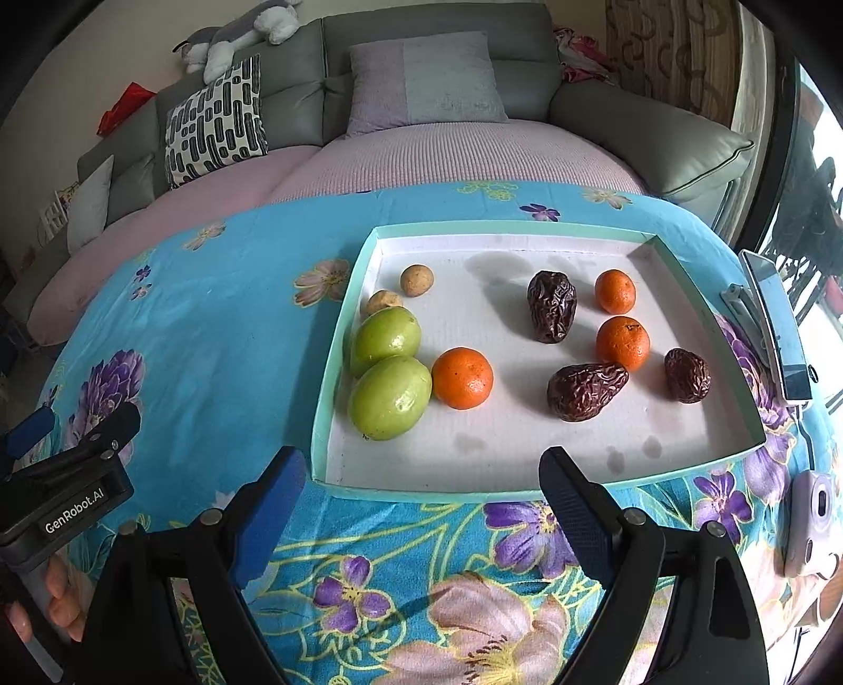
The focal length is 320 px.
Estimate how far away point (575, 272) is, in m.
0.26
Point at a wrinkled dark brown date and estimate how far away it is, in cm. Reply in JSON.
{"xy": [580, 391], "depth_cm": 16.3}
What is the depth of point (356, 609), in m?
0.13
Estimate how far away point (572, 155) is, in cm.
45.2
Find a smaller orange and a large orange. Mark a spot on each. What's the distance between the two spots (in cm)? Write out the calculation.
Smaller orange: at (613, 286), depth ≈ 20.7 cm
Large orange: at (463, 377), depth ≈ 17.3 cm
Offset in the image plane ≈ 13.8 cm
Depth offset = 20.7 − 17.3 = 3.4 cm
Straight-line distance = √(offset in the image plane² + depth offset²) = √(13.8² + 3.4²) = 14.2 cm
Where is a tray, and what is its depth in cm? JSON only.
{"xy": [475, 455], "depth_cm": 17.5}
